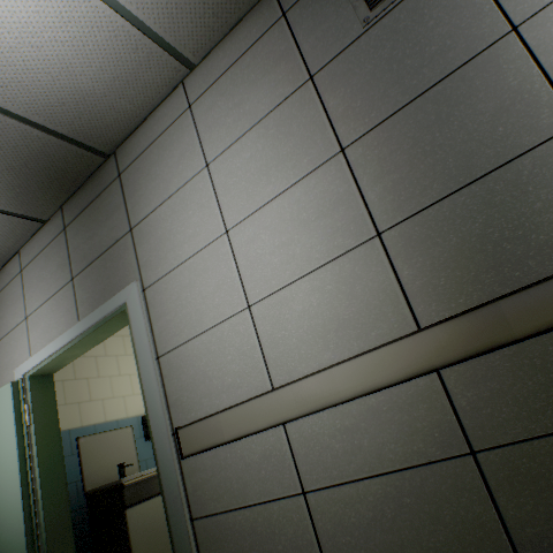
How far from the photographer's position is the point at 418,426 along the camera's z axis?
1.44m

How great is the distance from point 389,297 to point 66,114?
246 cm

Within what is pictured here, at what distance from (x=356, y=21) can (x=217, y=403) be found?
7.04 feet

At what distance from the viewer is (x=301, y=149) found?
6.57ft

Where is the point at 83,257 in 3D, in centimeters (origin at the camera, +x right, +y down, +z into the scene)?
(-154, -14, 314)

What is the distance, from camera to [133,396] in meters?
4.45

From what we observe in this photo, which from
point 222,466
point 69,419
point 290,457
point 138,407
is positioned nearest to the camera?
point 290,457

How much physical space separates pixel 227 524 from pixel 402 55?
2.51 metres

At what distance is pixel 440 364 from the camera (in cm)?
139

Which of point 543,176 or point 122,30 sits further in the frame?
point 122,30

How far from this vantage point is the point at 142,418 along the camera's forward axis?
438 cm

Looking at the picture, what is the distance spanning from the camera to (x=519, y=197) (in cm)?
136

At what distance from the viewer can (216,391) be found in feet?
6.93

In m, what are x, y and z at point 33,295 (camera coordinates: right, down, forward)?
(-2.18, 0.19, 3.55)

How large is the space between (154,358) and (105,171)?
5.32ft

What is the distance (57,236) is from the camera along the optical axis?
3436mm

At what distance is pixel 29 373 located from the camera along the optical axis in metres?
3.40

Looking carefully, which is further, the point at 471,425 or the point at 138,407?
the point at 138,407

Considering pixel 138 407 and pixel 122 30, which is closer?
pixel 122 30

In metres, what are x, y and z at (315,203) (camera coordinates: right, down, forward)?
(0.21, -0.37, 1.90)

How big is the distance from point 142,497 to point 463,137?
3.79 m

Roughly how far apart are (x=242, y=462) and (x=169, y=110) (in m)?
2.35

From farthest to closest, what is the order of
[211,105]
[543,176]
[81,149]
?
[81,149] > [211,105] > [543,176]
